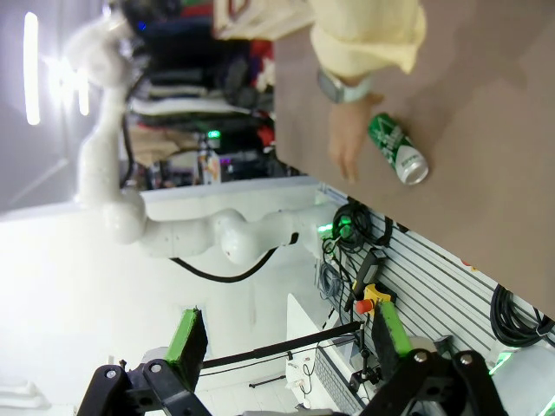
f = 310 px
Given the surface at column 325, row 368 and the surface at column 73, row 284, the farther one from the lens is the surface at column 73, row 284.
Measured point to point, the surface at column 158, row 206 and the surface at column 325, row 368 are 1.0 m apart.
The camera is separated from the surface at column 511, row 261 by 0.3 m.
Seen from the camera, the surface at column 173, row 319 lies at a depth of 1.6 m.
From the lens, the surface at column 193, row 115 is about 1.5 m away.
